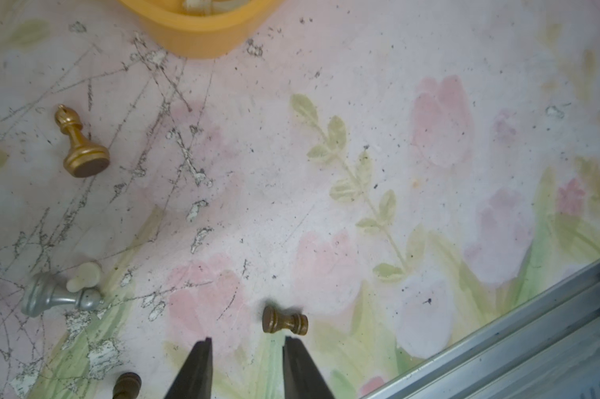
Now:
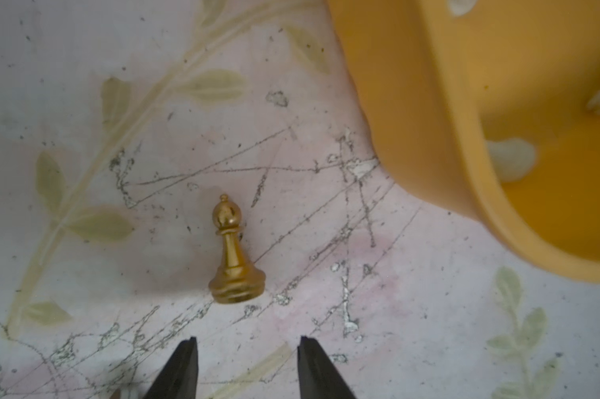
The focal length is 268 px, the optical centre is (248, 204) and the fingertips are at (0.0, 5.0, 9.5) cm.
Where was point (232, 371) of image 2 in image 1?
[124, 240]
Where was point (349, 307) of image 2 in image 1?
[192, 162]
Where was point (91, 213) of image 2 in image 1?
out of view
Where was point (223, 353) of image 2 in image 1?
[112, 228]
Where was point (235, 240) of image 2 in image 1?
[75, 131]
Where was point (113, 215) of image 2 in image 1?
out of view
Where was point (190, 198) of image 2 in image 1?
[41, 119]
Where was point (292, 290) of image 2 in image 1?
[144, 163]
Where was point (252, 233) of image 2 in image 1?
[97, 130]
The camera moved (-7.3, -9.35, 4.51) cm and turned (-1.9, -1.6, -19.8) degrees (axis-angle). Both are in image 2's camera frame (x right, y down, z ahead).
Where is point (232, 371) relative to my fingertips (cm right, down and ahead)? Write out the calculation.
Same point in image 1: (124, 240)
Lens distortion: small
With the camera's turn undone = (124, 240) rotated by (1.9, 1.6, 19.8) degrees = (130, 189)
Parallax in y = 189 − 371 = -182 px
Pixels from centre = 189 − 204 = -15 px
Depth = (focal length × move down − pixels from centre × move ahead) / parallax = (268 × (-9.35) − (-15) × 4.51) / (-182) = (-2505.8 − (-67.65)) / (-182) = -2438.15 / (-182) = 13.4 cm
Right of the camera ≈ -0.8 cm
Down from the camera ≈ 7.8 cm
Offset = (right, down, depth) − fingertips = (-0.8, 7.8, 13.4) − (0.0, 5.0, 9.5) = (-0.8, 2.8, 3.9) cm
Between the fingers? no
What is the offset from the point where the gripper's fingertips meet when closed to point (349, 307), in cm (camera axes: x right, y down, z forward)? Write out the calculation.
Same point in image 1: (192, 162)
Lens distortion: small
With the camera's turn undone = (192, 162) rotated by (1.9, 1.6, 19.8) degrees = (218, 138)
Parallax in y = 138 − 307 = -169 px
Pixels from centre = 138 − 204 = -66 px
Depth = (focal length × move down − pixels from centre × move ahead) / parallax = (268 × (-9.35) − (-66) × 4.51) / (-169) = (-2505.8 − (-297.66)) / (-169) = -2208.14 / (-169) = 13.1 cm
Right of the camera ≈ 4.9 cm
Down from the camera ≈ 4.8 cm
Offset = (right, down, depth) − fingertips = (4.9, 4.8, 13.1) − (0.0, 5.0, 9.5) = (4.9, -0.2, 3.6) cm
Between the fingers? no
